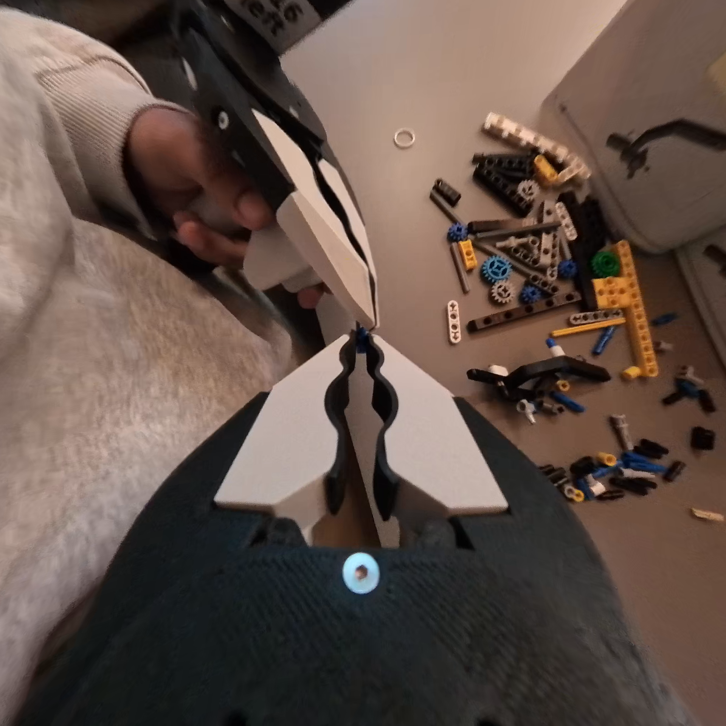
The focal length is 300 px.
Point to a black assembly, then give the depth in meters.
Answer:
(538,371), 0.195 meters

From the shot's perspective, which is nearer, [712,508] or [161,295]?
[161,295]

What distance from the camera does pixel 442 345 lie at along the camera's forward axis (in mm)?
225

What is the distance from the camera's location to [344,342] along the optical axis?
12.1 centimetres

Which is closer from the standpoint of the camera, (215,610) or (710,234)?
(215,610)

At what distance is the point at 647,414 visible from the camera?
21.9 cm

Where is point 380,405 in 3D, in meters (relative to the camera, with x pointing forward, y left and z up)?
(0.106, -0.006, -0.015)

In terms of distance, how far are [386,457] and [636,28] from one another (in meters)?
0.33

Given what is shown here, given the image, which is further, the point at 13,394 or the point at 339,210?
the point at 339,210

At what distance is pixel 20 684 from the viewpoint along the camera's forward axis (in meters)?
0.10

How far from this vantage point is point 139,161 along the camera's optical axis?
16.5cm

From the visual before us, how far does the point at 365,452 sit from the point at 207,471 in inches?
5.95

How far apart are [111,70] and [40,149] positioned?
7.9 centimetres

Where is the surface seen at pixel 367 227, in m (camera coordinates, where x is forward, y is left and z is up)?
(0.237, -0.004, 0.105)

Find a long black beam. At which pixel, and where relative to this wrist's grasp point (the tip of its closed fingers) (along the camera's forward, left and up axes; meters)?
[522,312], offset (0.067, -0.115, 0.022)

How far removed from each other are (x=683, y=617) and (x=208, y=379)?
34.0 centimetres

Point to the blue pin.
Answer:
[361,337]

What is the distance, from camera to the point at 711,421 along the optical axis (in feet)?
0.72

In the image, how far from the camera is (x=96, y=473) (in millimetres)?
130

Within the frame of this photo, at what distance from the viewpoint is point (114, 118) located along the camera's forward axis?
0.15 meters
